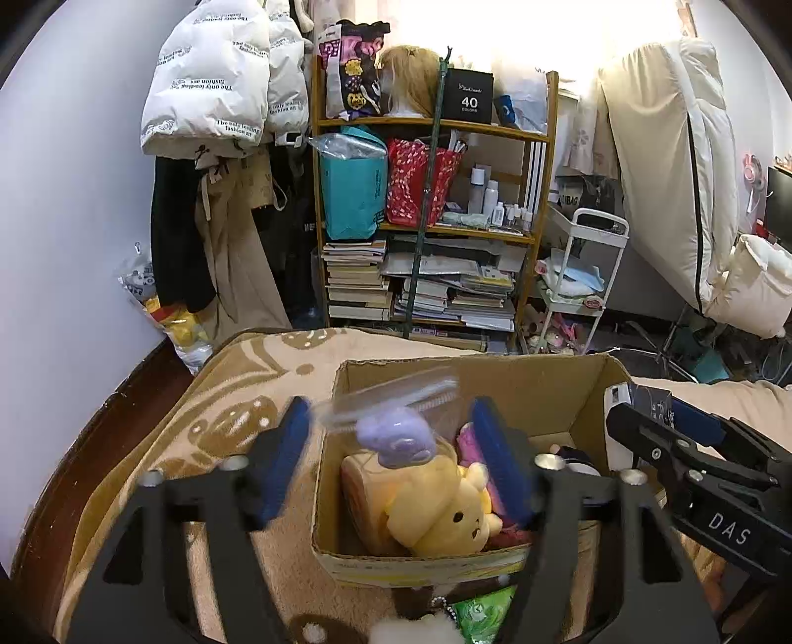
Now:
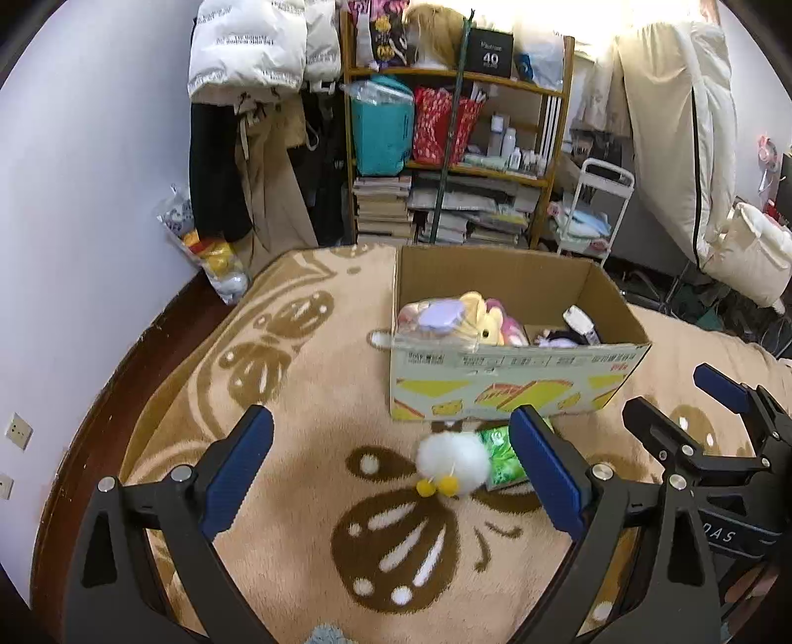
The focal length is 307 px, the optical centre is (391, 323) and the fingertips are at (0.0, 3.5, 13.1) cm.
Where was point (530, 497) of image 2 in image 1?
out of view
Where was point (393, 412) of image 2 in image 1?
[338, 583]
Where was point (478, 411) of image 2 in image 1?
[452, 580]
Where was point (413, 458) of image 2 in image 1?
[367, 634]
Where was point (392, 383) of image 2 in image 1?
[327, 573]
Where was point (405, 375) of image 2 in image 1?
[341, 572]
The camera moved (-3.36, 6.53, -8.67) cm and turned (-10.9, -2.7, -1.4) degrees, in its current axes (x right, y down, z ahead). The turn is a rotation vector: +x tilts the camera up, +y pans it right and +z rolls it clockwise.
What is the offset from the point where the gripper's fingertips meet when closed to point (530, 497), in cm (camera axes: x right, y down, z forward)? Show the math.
In image 1: out of view, so can't triangulate
Depth by eye ≈ 23.0 cm
Right of the camera ≈ 12.9 cm
Down from the camera ≈ 16.2 cm
From the fingertips = (right, down, depth) − fingertips = (12.9, 16.2, 23.0) − (0.0, 3.5, 13.1) = (12.9, 12.7, 9.9) cm
Between the fingers? no
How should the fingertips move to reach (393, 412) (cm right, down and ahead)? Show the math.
In image 1: (338, 583)
Lens distortion: too large to triangulate
Depth by eye ≈ 27.1 cm
Right of the camera ≈ 0.1 cm
Down from the camera ≈ 8.1 cm
From the fingertips = (right, down, depth) − fingertips = (0.1, 8.1, 27.1) − (0.0, 3.5, 13.1) = (0.1, 4.6, 14.0) cm
Between the fingers? no
